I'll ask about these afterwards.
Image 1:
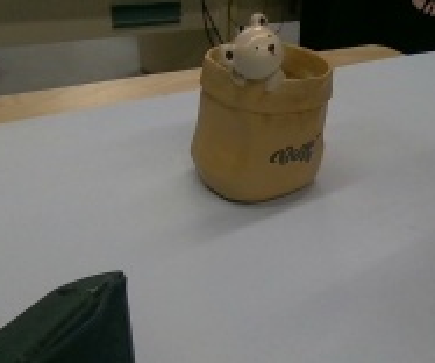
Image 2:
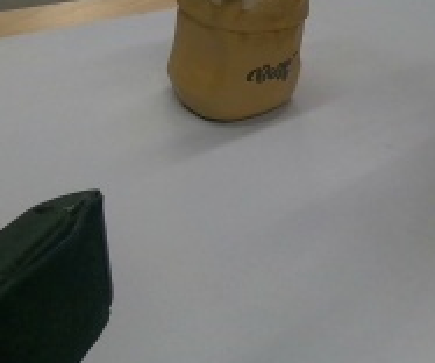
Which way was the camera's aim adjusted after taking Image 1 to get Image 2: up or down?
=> down
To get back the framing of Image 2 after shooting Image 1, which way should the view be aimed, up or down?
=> down
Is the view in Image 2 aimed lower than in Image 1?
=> yes
